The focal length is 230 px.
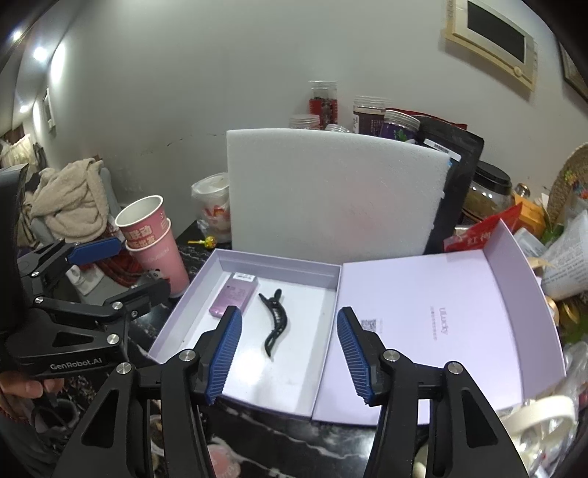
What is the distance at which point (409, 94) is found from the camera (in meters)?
0.327

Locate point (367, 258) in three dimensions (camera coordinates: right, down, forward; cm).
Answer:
(11.6, 1.1, 32.4)

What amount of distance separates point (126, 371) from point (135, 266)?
3.242 feet

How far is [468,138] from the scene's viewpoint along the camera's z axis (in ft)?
0.591

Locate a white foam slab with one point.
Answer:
[334,195]

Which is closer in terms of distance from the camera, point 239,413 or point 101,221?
point 239,413

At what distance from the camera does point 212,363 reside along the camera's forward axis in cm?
7.2

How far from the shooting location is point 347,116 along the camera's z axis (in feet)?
1.352

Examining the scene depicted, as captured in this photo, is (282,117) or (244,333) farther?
(282,117)

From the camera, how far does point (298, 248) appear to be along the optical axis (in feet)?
1.237

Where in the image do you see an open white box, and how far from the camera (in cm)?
[279,262], 36.3 cm

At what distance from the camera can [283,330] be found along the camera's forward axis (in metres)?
0.311

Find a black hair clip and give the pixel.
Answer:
[278, 320]

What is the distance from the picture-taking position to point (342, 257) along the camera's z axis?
34.4cm

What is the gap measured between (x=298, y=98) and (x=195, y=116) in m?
0.316

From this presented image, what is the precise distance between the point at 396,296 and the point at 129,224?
0.362 meters

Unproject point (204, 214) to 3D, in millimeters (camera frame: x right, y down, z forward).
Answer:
(-177, -76, 441)

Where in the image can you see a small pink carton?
[233, 300]

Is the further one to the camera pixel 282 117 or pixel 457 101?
pixel 282 117

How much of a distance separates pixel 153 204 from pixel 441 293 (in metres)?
0.434

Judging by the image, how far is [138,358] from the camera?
0.280 m
